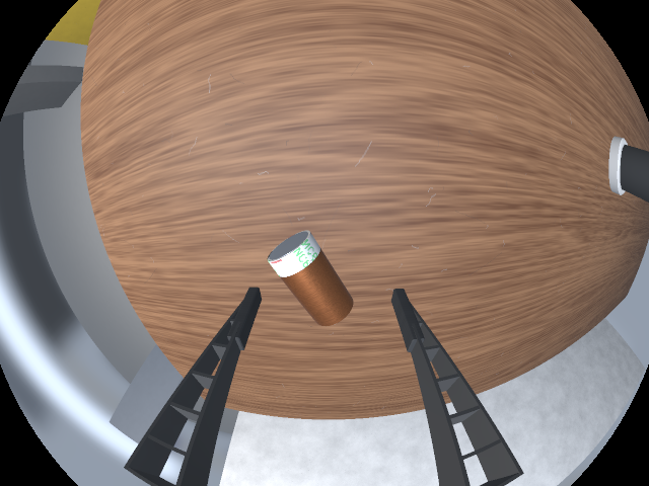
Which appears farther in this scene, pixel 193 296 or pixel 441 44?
pixel 193 296

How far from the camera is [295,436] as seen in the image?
0.381m

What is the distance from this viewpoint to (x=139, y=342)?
1.593 meters

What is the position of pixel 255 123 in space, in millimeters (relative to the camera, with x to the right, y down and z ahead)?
(-45, -77, 119)

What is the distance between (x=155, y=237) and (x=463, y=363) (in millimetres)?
395

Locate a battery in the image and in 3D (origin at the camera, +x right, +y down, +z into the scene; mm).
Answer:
(311, 278), at (-8, 22, 127)

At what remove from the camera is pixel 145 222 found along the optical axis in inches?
5.89

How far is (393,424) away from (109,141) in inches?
28.85

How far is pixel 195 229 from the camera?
15.1 cm

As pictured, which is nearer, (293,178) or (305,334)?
(293,178)

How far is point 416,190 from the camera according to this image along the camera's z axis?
5.26 inches

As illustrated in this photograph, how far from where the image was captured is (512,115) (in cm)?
10.1

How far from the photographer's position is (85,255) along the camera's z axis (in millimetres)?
1145

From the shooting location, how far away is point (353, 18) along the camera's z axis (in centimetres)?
8.4

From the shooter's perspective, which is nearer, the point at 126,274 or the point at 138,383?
the point at 126,274

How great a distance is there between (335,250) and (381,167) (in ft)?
0.217

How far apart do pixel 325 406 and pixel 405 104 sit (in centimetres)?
38.2

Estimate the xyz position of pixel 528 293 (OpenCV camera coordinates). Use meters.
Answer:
(0.245, 0.060, 0.171)
